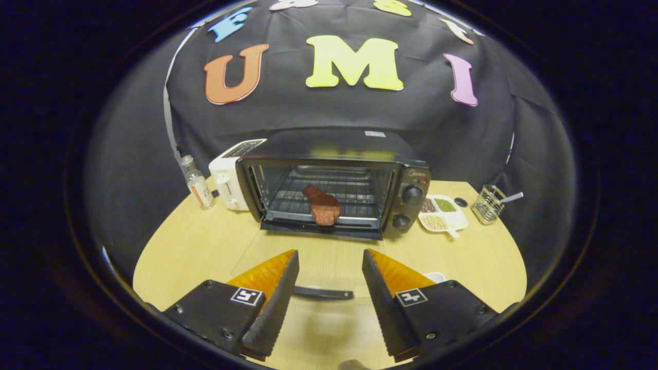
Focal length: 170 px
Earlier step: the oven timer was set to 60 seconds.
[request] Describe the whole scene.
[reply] A black toaster oven with its door open sits on a light wooden table, with a reddish-brown item inside. A white toaster and a bottle are to its left, and a divided white dish and a wire basket are to its right. Colourful letters hang on a dark cloth behind, and two gripper fingers reach in from the front.
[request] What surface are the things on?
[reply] A light wooden table
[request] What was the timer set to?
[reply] The timer was set to 60 seconds.
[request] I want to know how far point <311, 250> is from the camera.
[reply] Somewhere near 0.309 meters.
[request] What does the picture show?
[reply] A robot gripper faces an open toaster oven on a table, with colourful letters on a black backdrop.
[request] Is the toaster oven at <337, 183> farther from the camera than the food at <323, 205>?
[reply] Yep
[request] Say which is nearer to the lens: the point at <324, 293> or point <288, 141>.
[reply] The point at <324, 293>, by the look of it.
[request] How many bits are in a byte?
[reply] Eight bits
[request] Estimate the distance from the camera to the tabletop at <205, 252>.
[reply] I'd estimate 0.262 meters.
